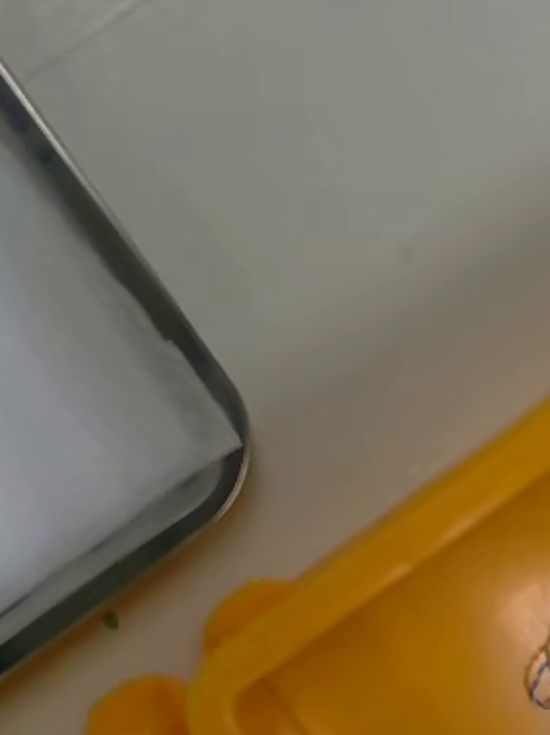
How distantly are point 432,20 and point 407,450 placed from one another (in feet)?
0.568

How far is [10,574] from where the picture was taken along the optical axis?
29.5 centimetres

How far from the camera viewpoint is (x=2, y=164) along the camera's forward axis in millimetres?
291

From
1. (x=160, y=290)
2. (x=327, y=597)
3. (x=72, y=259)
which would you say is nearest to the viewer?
(x=327, y=597)

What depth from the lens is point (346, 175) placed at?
311 millimetres

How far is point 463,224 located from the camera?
31.7 cm

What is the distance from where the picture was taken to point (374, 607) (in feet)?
1.036

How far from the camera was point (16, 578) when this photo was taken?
29.5cm

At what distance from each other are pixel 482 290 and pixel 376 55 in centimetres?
10.3

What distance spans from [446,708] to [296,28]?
0.937 feet

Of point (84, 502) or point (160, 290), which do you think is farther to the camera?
point (84, 502)

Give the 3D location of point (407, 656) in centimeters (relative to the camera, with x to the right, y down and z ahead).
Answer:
(5.5, 12.1, 31.8)

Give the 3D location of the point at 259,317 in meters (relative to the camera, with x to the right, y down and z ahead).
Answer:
(-0.006, -0.020, 0.309)

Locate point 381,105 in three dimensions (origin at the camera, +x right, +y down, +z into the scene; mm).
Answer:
(43, -104, 311)

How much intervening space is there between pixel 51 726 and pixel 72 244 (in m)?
0.194

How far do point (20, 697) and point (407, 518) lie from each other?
0.177 metres

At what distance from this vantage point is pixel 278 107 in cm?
30.7

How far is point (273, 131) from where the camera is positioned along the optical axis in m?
0.307

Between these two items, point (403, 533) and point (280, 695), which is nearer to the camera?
point (403, 533)

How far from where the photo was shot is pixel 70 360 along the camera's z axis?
0.970ft

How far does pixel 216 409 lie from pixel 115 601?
8.8 centimetres

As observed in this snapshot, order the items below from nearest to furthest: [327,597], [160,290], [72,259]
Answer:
[327,597]
[160,290]
[72,259]
